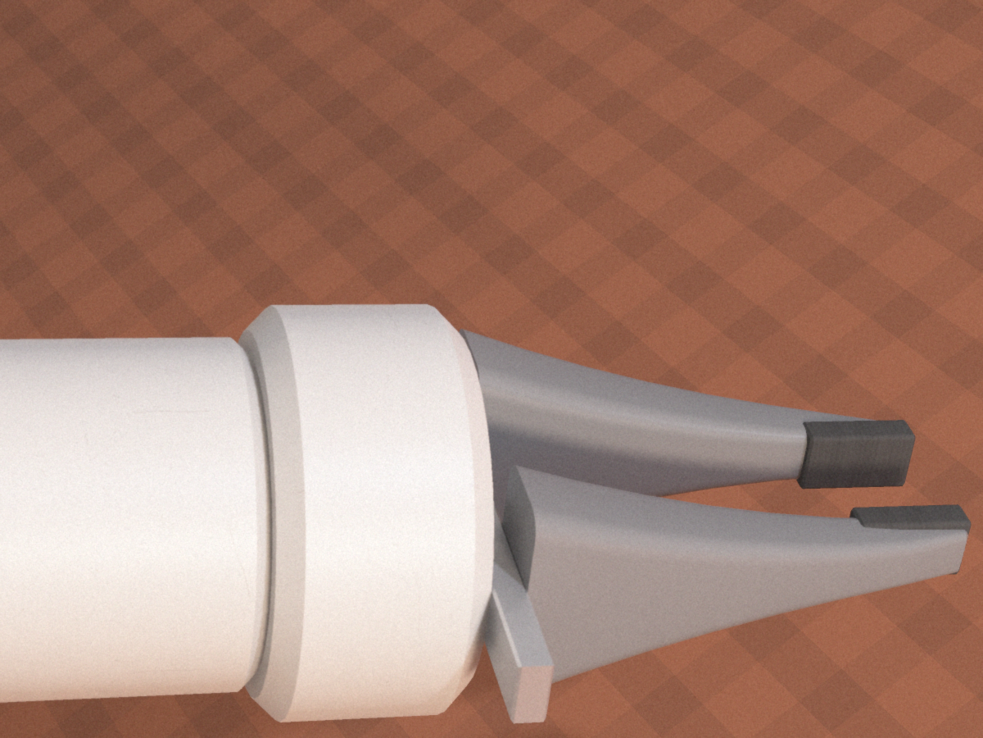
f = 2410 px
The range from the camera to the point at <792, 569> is 42.1 cm.
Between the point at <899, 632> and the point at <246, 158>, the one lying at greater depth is the point at <246, 158>.
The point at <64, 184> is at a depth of 82.7 cm.
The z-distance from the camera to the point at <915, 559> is 43.2 cm.
